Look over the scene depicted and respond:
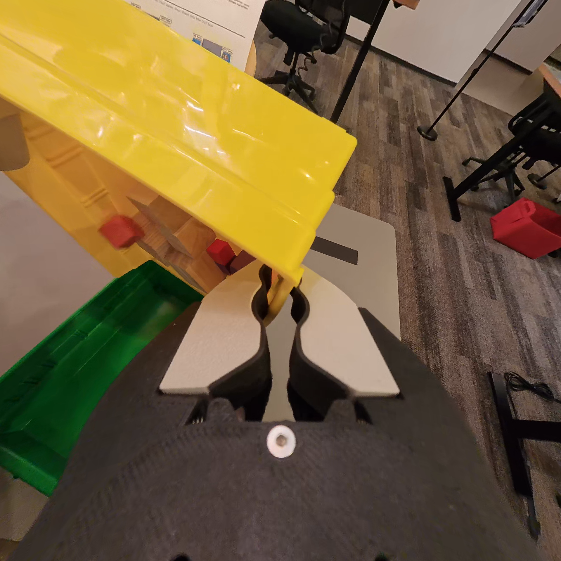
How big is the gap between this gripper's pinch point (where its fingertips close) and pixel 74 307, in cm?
44.6

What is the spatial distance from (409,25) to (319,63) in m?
1.49

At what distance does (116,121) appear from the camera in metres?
0.09

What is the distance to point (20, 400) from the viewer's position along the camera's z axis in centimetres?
29.4

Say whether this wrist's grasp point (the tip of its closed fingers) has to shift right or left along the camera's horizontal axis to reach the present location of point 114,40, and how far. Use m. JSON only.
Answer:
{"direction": "left", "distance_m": 0.075}

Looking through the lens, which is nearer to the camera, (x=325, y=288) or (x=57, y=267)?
(x=325, y=288)

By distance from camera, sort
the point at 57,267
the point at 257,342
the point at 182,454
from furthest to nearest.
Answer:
the point at 57,267, the point at 257,342, the point at 182,454

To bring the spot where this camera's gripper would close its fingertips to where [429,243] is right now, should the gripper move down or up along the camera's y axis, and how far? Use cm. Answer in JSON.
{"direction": "up", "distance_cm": 27.1}

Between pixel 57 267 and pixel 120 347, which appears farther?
pixel 57 267

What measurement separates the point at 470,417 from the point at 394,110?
10.057ft

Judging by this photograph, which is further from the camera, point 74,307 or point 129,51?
point 74,307

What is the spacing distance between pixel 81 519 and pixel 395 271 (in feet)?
2.26

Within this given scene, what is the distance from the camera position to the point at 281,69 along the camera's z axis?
2467 millimetres

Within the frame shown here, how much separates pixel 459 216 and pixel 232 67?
2.50m

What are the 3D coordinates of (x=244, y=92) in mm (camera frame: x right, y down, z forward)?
(-17, -89, 112)

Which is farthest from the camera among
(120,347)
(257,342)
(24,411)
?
(120,347)

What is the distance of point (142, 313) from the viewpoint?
0.43 meters

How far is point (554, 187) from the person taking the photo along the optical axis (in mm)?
2861

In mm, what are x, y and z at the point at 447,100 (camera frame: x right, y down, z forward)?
(2309, -2486, 3254)

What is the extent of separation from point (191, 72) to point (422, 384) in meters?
0.15

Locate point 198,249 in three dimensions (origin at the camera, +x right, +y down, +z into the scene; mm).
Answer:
(-77, -29, 223)

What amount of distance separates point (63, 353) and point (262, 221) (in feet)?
1.29

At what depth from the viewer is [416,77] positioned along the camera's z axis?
3353 millimetres

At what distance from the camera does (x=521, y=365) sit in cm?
149.6

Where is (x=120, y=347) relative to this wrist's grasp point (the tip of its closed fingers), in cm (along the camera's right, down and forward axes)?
(-26.9, 12.2, 25.1)

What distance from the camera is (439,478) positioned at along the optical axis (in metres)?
0.04

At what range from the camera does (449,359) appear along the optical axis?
54.30 inches
